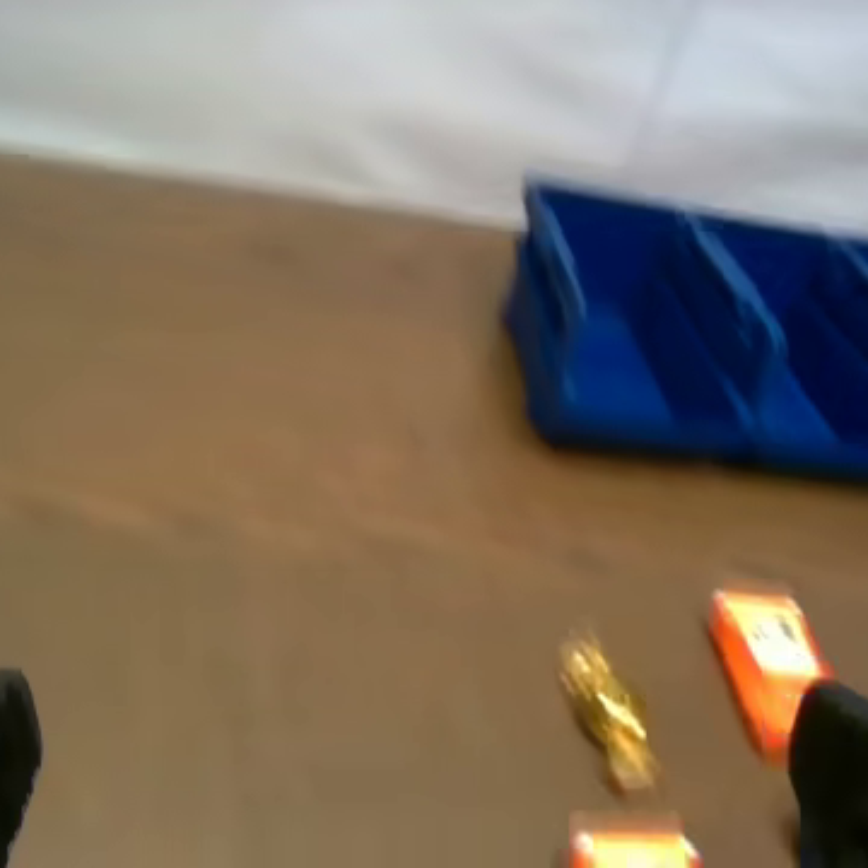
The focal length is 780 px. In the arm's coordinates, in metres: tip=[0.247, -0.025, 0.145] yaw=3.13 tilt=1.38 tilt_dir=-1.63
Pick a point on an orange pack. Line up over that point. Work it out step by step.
Orange pack: at (760, 669)
Spot straight below the gripper: below the picture
Offset right in the picture ~ 0.161 m
Offset up in the picture ~ 0.132 m
Picture right, in the arm's axes = (cos(yaw), sin(yaw)) = (cos(3.13), sin(3.13)) = (-1.000, 0.012)
Picture up, in the arm's axes = (-sin(yaw), cos(yaw)) = (-0.012, -1.000)
Move = offset right * picture right + offset up * picture up = 0.161 * (-1.000, 0.012) + 0.132 * (-0.012, -1.000) = (-0.163, -0.130) m
Goal = tip + move = (0.247, -0.025) + (-0.163, -0.130) = (0.084, -0.155) m
Length of the move = sqrt((-0.163)**2 + (-0.130)**2) = 0.208 m
Lined up before the move (within 0.02 m)? 0.208 >= 0.02, so no
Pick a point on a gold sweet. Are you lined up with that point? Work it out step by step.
Gold sweet: at (601, 707)
Spot straight below the gripper: below the picture
Offset right in the picture ~ 0.095 m
Offset up in the picture ~ 0.105 m
Picture right, in the arm's axes = (cos(yaw), sin(yaw)) = (cos(3.13), sin(3.13)) = (-1.000, 0.012)
Picture up, in the arm's axes = (-sin(yaw), cos(yaw)) = (-0.012, -1.000)
Move = offset right * picture right + offset up * picture up = 0.095 * (-1.000, 0.012) + 0.105 * (-0.012, -1.000) = (-0.096, -0.104) m
Goal = tip + move = (0.247, -0.025) + (-0.096, -0.104) = (0.151, -0.129) m
Length of the move = sqrt((-0.096)**2 + (-0.104)**2) = 0.142 m
Lined up (within 0.02 m)? 0.142 >= 0.02, so no
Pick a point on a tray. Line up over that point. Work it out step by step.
Tray: at (777, 435)
Spot straight below the gripper: below the picture
Offset right in the picture ~ 0.196 m
Offset up in the picture ~ 0.253 m
Picture right, in the arm's axes = (cos(yaw), sin(yaw)) = (cos(3.13), sin(3.13)) = (-1.000, 0.012)
Picture up, in the arm's axes = (-sin(yaw), cos(yaw)) = (-0.012, -1.000)
Move = offset right * picture right + offset up * picture up = 0.196 * (-1.000, 0.012) + 0.253 * (-0.012, -1.000) = (-0.199, -0.251) m
Goal = tip + move = (0.247, -0.025) + (-0.199, -0.251) = (0.048, -0.276) m
Length of the move = sqrt((-0.199)**2 + (-0.251)**2) = 0.320 m
Lined up before the move (within 0.02 m)? 0.320 >= 0.02, so no
